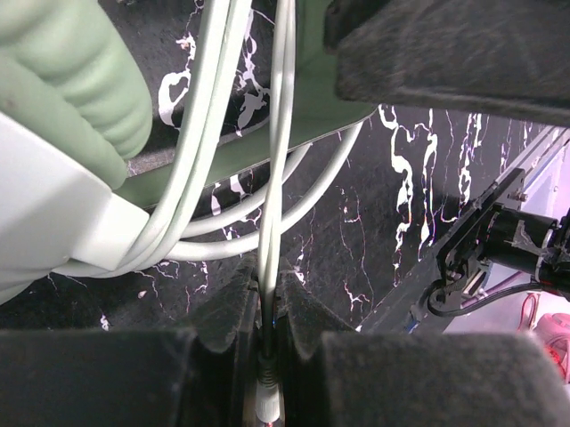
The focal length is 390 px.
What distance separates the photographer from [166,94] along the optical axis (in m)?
0.15

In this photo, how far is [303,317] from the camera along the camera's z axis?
0.09 m

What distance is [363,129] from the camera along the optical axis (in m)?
0.24

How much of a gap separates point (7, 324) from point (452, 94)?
0.496 ft

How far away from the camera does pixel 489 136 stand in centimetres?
38.8

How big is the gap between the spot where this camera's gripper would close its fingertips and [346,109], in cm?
7.0

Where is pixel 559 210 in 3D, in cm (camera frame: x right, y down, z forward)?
(46.2, -0.5, 65.6)

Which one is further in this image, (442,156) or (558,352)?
(558,352)

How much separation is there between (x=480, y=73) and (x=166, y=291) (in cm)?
14.4

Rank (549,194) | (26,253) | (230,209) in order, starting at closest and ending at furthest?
(26,253) < (230,209) < (549,194)

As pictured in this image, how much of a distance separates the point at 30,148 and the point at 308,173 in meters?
0.16

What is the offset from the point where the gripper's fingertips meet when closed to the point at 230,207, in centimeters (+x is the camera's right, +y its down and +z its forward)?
(-1.9, -2.2, 3.2)

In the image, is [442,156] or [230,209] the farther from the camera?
[442,156]

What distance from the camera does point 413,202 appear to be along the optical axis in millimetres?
311

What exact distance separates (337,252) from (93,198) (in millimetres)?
192

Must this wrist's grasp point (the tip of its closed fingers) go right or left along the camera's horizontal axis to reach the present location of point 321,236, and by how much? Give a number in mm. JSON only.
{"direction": "right", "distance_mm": 30}

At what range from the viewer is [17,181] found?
0.06 m

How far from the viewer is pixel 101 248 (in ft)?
0.29

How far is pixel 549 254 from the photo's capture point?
0.38 meters

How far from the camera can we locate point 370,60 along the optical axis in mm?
76

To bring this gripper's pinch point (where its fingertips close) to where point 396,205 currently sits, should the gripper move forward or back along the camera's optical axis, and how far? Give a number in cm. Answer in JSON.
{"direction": "forward", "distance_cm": 14.4}

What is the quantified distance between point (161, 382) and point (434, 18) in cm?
7.5

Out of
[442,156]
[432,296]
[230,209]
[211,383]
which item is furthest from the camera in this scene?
[432,296]

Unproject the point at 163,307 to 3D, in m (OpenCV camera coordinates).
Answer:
(-0.055, 0.042, 0.170)

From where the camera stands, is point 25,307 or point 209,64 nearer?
point 209,64

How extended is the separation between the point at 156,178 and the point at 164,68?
0.04m

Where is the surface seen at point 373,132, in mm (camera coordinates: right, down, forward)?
(56, -52, 248)
